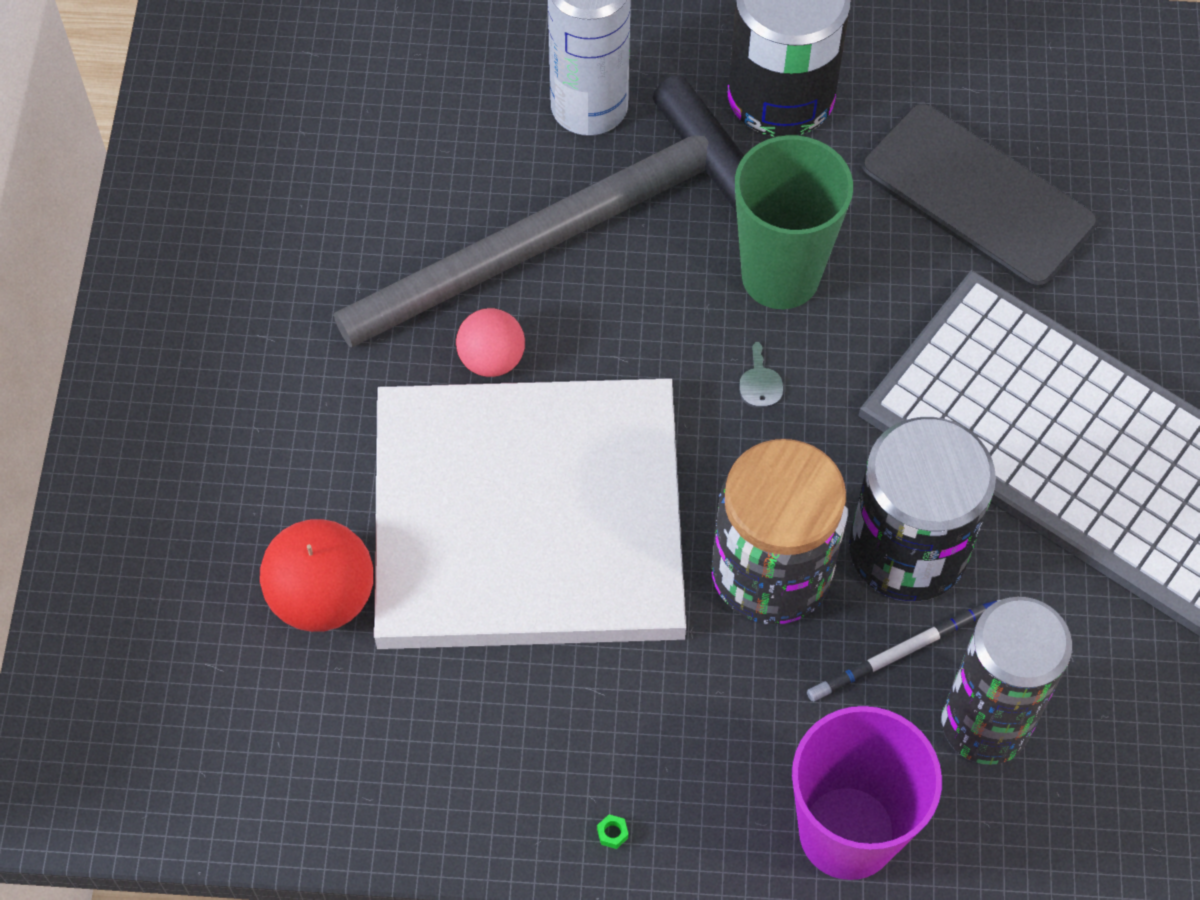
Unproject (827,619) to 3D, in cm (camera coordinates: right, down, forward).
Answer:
(13.9, 10.3, 133.9)

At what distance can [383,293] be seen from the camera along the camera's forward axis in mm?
1416

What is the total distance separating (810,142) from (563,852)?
463 millimetres

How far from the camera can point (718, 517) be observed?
1.278m

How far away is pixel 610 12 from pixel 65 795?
58.5 cm

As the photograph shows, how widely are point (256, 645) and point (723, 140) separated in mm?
459

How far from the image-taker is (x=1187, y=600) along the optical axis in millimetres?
1330

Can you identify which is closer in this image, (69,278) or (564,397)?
(564,397)

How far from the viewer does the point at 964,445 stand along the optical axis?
1.270 m

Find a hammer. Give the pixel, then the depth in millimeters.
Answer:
[560,217], 1443 millimeters

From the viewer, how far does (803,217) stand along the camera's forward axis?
143.0 cm

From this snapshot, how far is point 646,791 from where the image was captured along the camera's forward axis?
1.289 m

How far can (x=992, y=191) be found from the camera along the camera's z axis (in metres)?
1.473

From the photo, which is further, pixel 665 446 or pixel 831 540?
pixel 665 446

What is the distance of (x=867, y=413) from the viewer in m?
1.391

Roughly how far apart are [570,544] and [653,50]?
1.295 feet

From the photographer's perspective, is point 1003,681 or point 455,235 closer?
point 1003,681

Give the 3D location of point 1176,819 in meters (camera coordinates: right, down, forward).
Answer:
(0.337, 0.216, 1.282)
